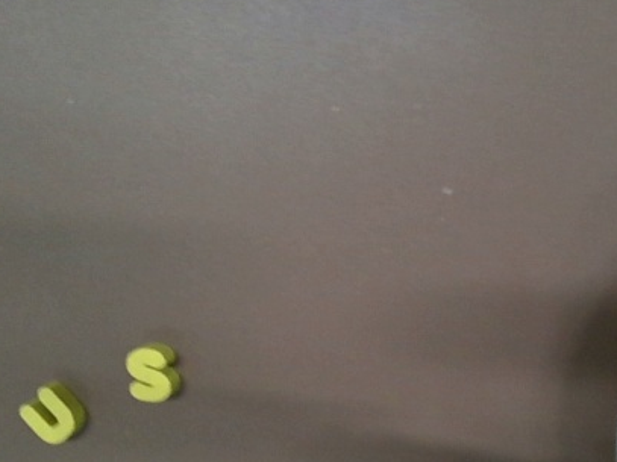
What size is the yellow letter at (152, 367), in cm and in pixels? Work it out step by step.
Real span ≈ 2.6 cm
Opposite edges: (149, 344), (157, 401)
Span in pixels = √((157 − 149)² + (401 − 344)²) = 58 px
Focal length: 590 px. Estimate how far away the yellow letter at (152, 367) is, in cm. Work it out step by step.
Depth = focal length × real span ÷ span in pixels = 590 × 2.6 ÷ 58 = 26.4 cm
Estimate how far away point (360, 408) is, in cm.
25.1
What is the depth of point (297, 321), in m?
0.246
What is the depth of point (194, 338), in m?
0.255
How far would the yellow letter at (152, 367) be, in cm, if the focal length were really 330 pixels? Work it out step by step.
Depth = focal length × real span ÷ span in pixels = 330 × 2.6 ÷ 58 = 14.8 cm
